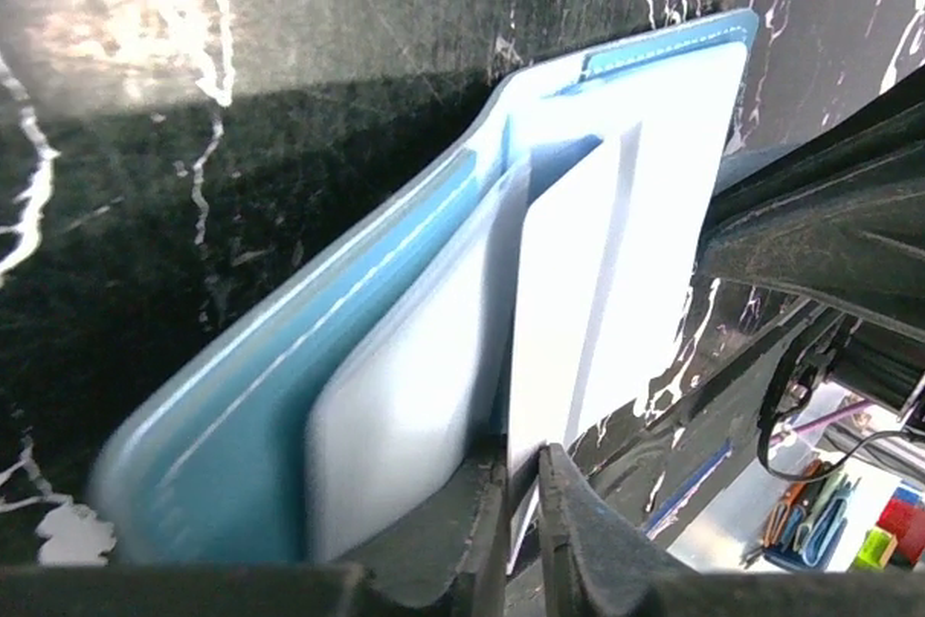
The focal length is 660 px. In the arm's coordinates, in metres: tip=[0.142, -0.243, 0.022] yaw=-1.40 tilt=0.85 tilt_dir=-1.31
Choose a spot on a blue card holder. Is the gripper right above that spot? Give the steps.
Blue card holder: at (199, 468)
Spot straight below the gripper: (486, 424)
Offset right in the picture ≈ -0.058 m
Offset up in the picture ≈ 0.053 m (as if seen from straight overhead; perspective puts the point's pixel below the landing spot)
Picture right, in the arm's axes = (cos(yaw), sin(yaw)) = (cos(-1.40), sin(-1.40)) = (0.170, -0.985)
Picture up, in the arm's axes = (-sin(yaw), cos(yaw)) = (0.985, 0.170)
Move = offset right · picture right + offset up · picture up = -0.058 · (0.170, -0.985) + 0.053 · (0.985, 0.170) = (0.042, 0.066) m
Goal = tip + move = (0.142, -0.243) + (0.042, 0.066) = (0.184, -0.177) m
Distance to move = √(0.042² + 0.066²) = 0.078 m
Lined up (within 0.02 m)? 0.078 ≥ 0.02, so no
